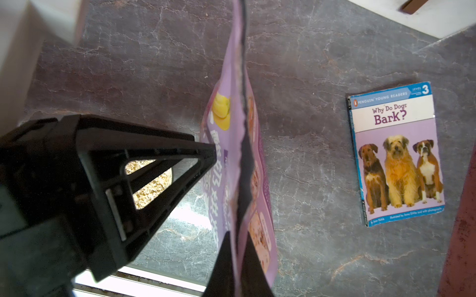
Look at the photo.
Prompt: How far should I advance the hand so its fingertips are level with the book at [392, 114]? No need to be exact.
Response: 24 centimetres.

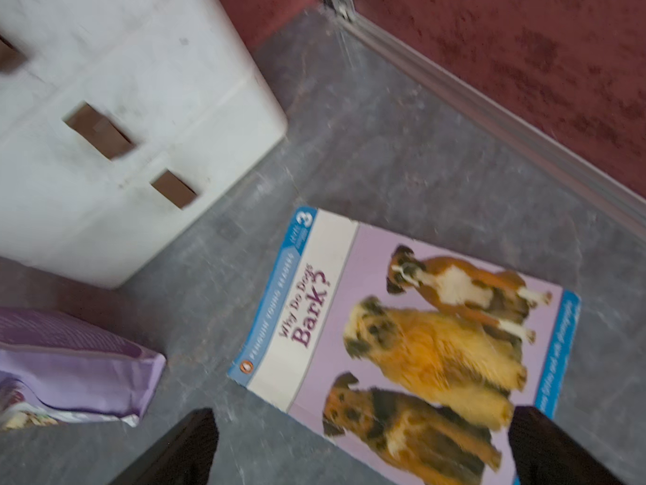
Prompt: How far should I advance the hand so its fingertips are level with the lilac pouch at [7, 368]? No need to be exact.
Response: 8 centimetres.

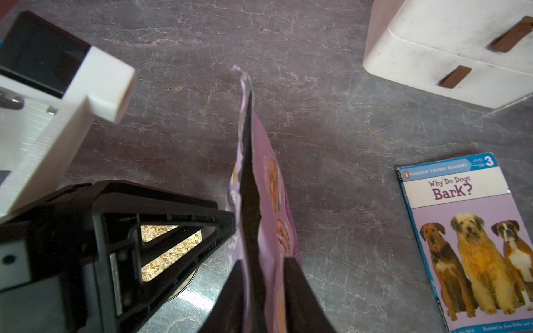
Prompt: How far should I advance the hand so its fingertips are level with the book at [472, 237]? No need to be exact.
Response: 15 centimetres.

